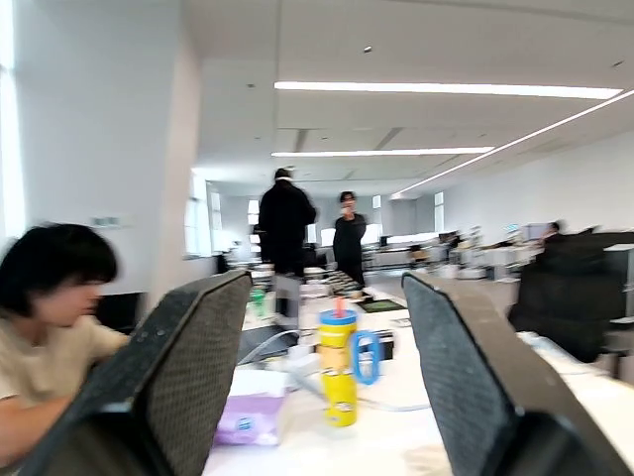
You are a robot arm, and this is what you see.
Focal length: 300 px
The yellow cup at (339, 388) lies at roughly 559 mm from the camera.
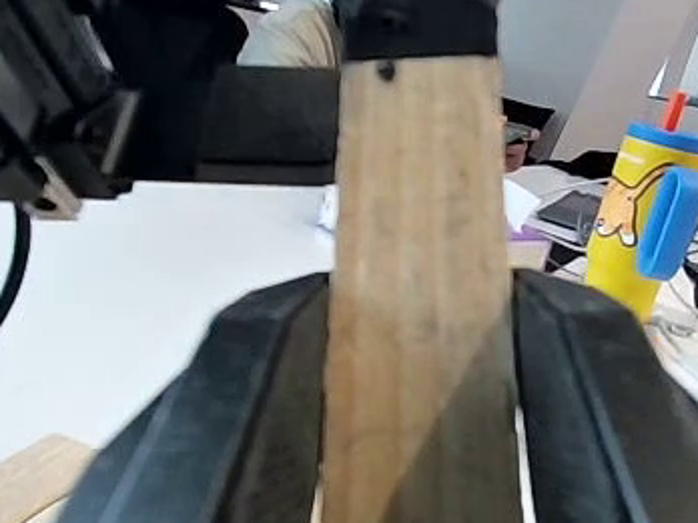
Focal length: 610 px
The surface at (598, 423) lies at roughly 60 mm from the camera.
